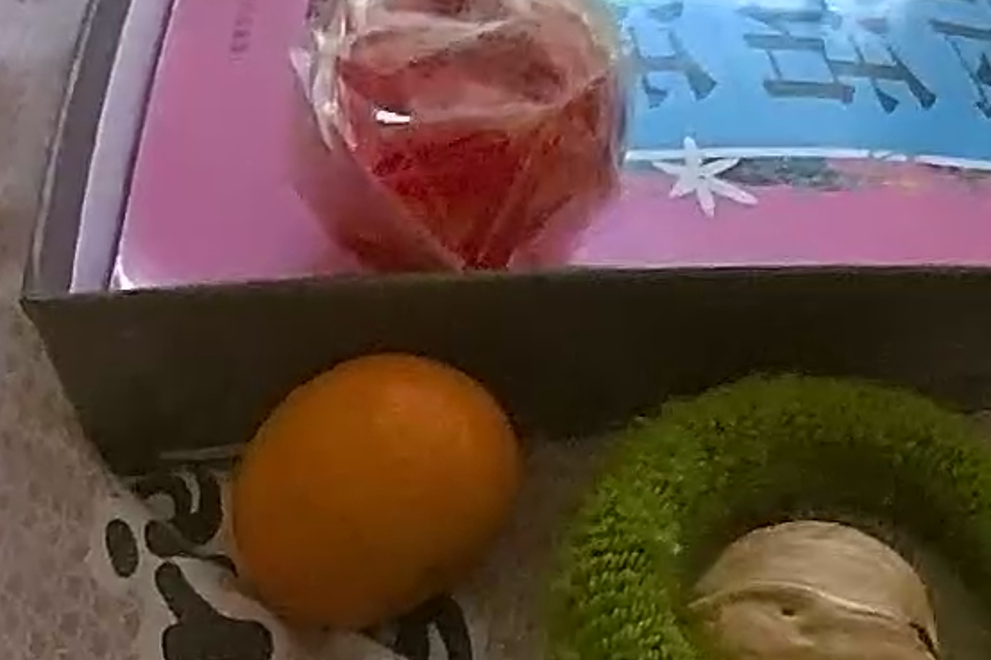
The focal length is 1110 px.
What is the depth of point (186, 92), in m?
0.19
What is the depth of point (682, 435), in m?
0.14
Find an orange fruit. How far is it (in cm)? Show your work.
Pixel: (371, 490)
Edges: (259, 599), (476, 383)
Size in the image = sqrt((476 - 259)^2 + (599 - 383)^2) = 306 px
Physical size ≈ 3.9 cm
Depth = focal length * physical size / size in the image = 1110 * 3.9 / 306 = 14.1 cm
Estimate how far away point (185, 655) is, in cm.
13.5
